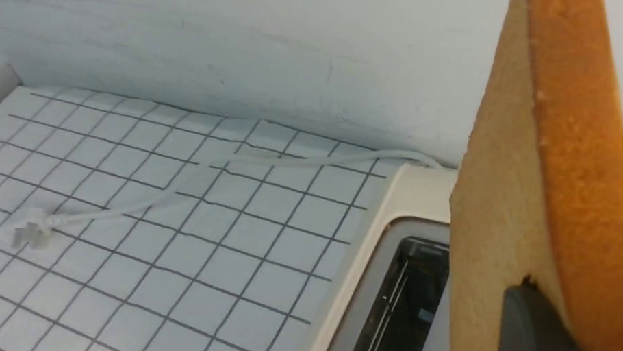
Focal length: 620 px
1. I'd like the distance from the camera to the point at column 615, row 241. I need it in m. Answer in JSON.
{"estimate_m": 0.087}
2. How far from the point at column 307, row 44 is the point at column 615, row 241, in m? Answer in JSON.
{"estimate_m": 0.496}
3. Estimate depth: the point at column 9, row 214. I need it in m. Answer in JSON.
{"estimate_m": 0.696}
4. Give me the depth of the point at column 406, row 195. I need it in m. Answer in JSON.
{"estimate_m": 0.336}
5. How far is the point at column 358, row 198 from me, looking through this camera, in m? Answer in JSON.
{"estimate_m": 0.581}
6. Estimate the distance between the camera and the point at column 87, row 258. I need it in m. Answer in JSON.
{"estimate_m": 0.619}
